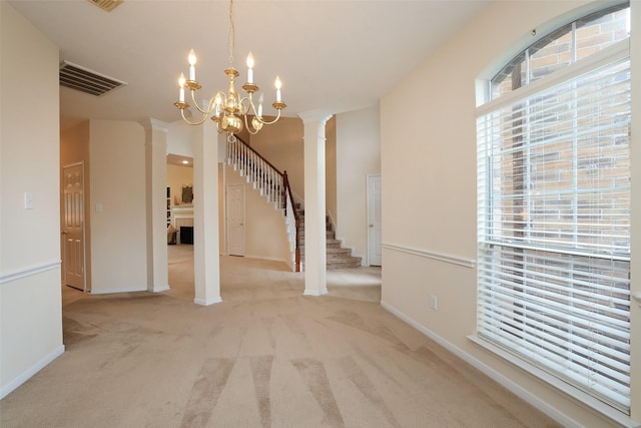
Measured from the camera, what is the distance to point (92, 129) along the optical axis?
458 cm

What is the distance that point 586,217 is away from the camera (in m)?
1.62

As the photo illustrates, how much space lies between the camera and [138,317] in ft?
11.4

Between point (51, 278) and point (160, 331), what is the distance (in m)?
1.04

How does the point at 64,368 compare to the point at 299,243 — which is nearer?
the point at 64,368

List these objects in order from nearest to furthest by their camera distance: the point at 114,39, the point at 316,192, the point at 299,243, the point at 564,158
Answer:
the point at 564,158 < the point at 114,39 < the point at 316,192 < the point at 299,243

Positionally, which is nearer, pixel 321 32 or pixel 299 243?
pixel 321 32

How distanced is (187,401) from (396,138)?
3052 millimetres

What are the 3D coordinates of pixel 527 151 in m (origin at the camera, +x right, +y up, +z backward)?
(1.32, 0.40, -1.96)

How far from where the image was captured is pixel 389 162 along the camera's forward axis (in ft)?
12.0

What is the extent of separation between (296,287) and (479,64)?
12.4 ft

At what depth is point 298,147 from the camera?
8.17 metres

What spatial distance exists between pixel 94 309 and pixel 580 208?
486 cm

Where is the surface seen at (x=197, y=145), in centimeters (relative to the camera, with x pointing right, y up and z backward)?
(-159, 88, -398)

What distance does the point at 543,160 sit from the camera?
1.84m

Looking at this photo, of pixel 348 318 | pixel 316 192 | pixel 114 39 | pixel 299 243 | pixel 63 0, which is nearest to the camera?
pixel 63 0

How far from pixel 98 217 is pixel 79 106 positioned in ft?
5.19

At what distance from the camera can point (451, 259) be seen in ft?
8.36

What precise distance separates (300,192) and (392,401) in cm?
667

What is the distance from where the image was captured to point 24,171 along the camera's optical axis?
2203 millimetres

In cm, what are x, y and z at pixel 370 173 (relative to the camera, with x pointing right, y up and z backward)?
(112, 90, -691)

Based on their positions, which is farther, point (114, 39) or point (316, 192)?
point (316, 192)

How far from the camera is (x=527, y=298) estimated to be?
192cm
